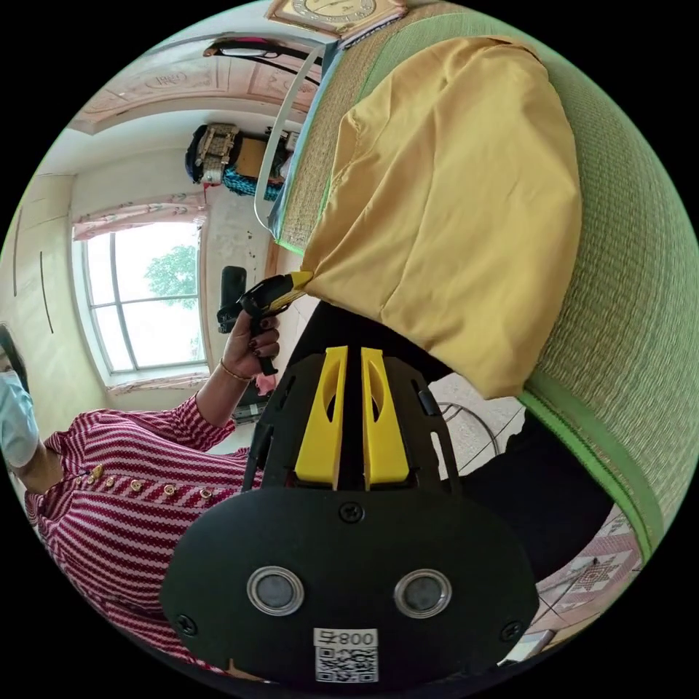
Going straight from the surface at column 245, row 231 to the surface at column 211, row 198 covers 2.3 feet.
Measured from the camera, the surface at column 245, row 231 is 7.5 feet away.
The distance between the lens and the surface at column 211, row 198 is 5.8 feet.
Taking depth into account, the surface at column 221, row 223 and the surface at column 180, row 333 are 6.1 feet apart.
